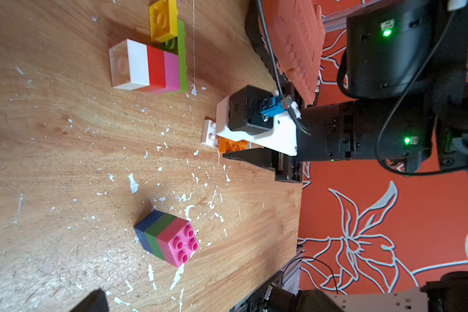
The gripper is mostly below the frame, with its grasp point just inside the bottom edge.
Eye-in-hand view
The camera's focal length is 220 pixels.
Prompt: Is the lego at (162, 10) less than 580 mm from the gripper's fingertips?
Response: Yes

